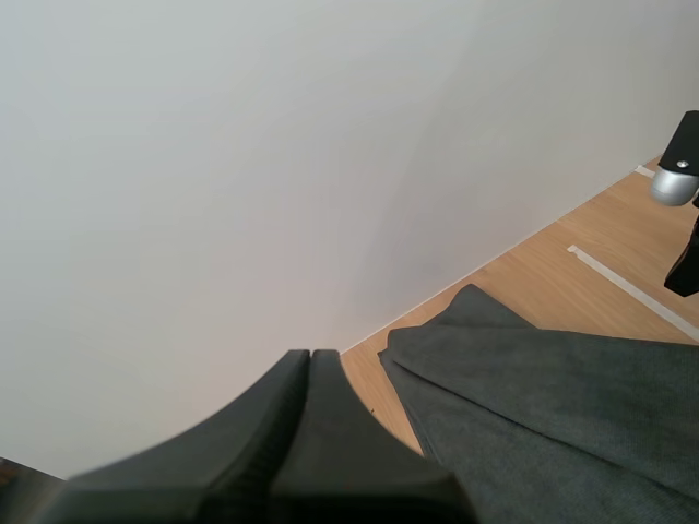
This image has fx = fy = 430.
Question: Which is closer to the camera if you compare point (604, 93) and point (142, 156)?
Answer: I'd say point (142, 156).

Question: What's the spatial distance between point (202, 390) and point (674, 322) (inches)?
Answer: Looks like 23.1 inches.

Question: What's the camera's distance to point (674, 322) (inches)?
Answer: Looks like 17.5 inches.

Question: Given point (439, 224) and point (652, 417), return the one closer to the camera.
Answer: I'd say point (652, 417).

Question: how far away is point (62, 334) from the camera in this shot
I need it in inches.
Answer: Point (62, 334) sits about 19.1 inches away.

